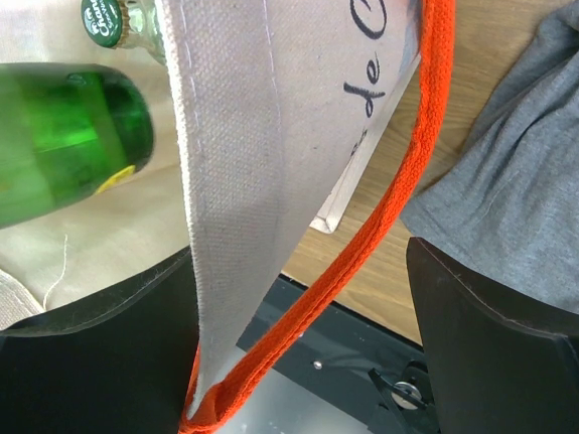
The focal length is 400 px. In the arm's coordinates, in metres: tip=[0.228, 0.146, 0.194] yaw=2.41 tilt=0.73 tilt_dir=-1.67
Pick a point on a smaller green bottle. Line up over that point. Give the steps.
Smaller green bottle: pixel (119, 16)
Spot straight below the gripper: (428, 156)
Offset right in the picture ≈ -0.104 m
Offset up in the picture ≈ 0.089 m
Picture right, in the arm's axes = (cos(yaw), sin(yaw)) = (cos(2.41), sin(2.41)) = (-0.744, 0.668)
Picture up, in the arm's axes = (-sin(yaw), cos(yaw)) = (-0.668, -0.744)
Move = offset right · picture right + offset up · picture up = -0.104 · (-0.744, 0.668) + 0.089 · (-0.668, -0.744) = (0.018, -0.136) m
Target = tip + move = (0.228, 0.146) + (0.018, -0.136) = (0.246, 0.010) m
Length of the move = √(0.018² + (-0.136)²) = 0.137 m
Lined up already (within 0.02 m)? 0.137 ≥ 0.02, so no
